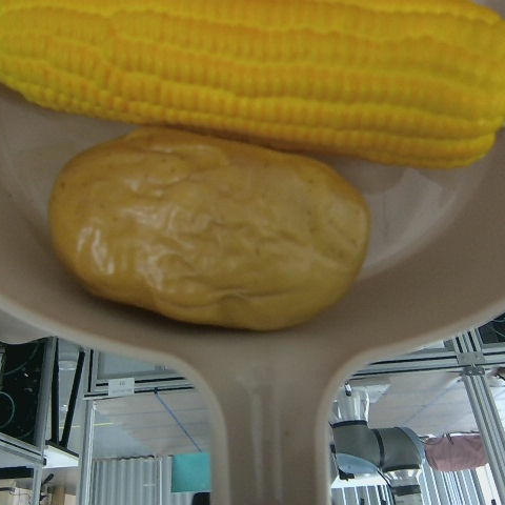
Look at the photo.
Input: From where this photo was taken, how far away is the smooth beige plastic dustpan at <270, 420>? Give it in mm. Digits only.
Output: 99
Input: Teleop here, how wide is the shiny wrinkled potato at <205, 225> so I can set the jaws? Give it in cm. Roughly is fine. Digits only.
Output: 5
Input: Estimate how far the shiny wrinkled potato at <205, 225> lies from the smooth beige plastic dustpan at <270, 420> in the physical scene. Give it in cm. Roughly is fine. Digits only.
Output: 4
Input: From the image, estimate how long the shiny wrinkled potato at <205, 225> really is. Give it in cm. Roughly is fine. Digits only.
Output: 8
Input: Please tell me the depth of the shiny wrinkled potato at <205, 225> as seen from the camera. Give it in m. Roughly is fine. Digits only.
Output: 0.11
